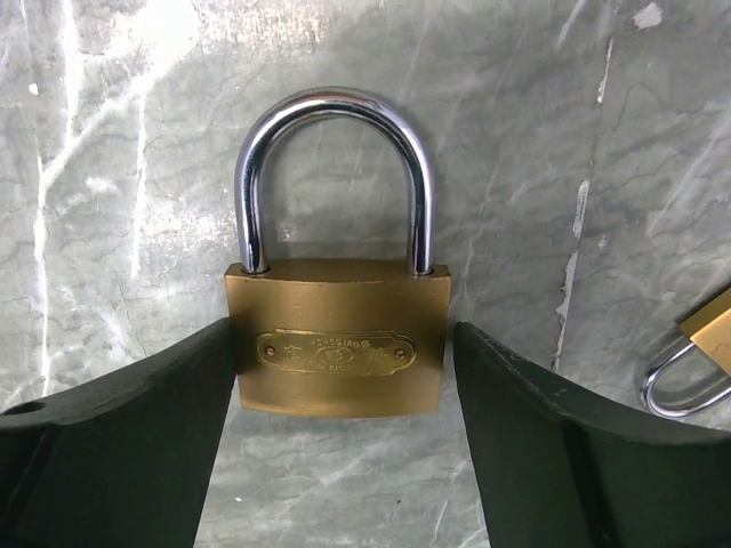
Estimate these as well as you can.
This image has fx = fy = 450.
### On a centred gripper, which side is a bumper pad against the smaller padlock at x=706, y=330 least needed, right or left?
Left

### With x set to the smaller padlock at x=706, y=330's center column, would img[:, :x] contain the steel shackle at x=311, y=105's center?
Yes

